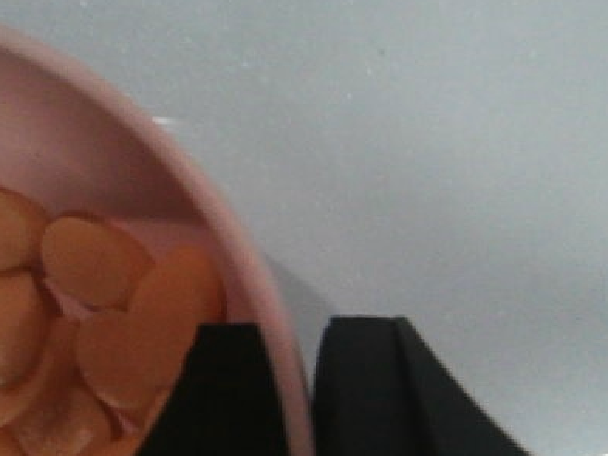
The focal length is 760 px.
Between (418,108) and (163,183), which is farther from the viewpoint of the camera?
(418,108)

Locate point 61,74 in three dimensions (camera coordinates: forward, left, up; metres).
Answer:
(0.120, 0.039, 0.024)

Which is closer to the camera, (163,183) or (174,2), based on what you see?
(163,183)

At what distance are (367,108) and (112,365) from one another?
0.075m

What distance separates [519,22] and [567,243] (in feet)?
0.154

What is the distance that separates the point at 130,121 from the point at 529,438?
10.1 cm

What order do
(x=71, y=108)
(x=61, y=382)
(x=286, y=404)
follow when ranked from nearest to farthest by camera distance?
(x=286, y=404) < (x=71, y=108) < (x=61, y=382)

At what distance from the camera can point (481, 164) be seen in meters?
0.160

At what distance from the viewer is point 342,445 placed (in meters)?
0.092

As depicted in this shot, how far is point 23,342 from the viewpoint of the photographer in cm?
15.5

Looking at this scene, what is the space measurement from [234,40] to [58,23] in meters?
0.041

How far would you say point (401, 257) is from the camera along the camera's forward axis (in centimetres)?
16.2

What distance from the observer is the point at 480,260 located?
0.526ft

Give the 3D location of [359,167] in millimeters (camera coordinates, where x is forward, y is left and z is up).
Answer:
(163, -12, 13)

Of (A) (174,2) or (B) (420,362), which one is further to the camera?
(A) (174,2)

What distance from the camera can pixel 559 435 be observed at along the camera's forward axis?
15.8cm

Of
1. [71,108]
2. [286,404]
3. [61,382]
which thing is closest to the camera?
[286,404]

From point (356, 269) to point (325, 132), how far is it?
3.0 cm

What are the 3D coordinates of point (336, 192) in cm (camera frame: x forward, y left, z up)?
(16.4, -0.7, 0.8)

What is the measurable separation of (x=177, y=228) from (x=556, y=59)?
0.085 metres

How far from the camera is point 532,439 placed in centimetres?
15.9

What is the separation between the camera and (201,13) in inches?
6.59

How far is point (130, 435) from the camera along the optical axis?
154 millimetres
